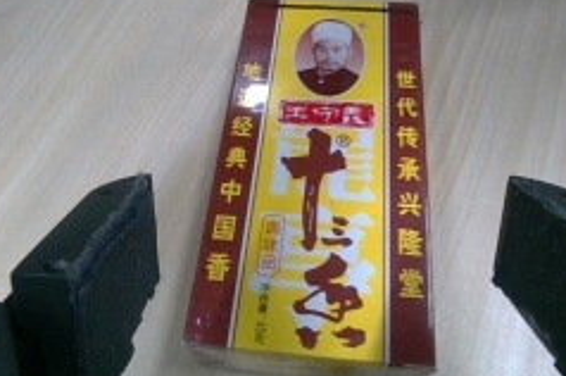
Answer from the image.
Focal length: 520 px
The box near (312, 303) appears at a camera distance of 12.3cm.
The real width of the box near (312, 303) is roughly 5.7cm.
